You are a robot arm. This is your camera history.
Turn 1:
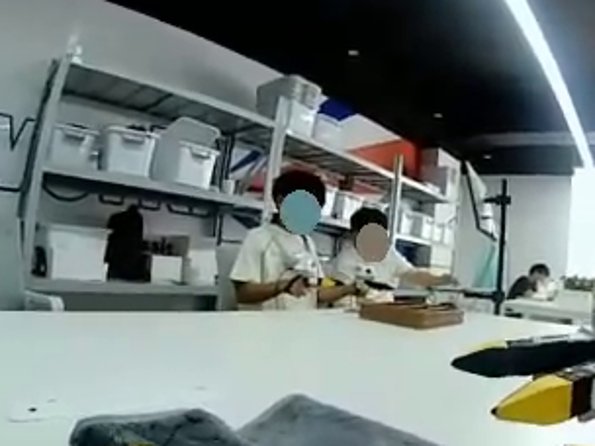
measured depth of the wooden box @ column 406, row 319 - 1.27 m
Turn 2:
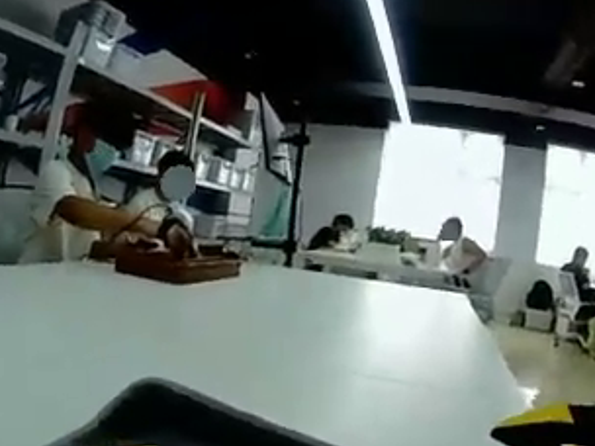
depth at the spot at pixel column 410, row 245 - 3.55 m
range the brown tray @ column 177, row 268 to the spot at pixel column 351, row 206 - 4.98 m
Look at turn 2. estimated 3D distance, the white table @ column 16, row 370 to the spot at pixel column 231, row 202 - 4.52 m
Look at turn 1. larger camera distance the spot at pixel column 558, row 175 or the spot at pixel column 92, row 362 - The spot at pixel column 558, row 175
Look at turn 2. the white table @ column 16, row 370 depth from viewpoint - 0.34 m
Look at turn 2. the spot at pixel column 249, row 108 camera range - 5.12 m
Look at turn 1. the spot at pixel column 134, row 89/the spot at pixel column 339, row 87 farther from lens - The spot at pixel column 339, row 87
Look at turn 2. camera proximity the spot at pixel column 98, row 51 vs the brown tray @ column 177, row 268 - The brown tray @ column 177, row 268
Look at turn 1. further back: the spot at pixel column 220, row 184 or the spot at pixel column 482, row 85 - The spot at pixel column 482, row 85
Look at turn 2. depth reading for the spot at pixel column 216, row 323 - 0.69 m
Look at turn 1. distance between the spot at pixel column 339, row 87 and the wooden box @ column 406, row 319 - 3.21 m
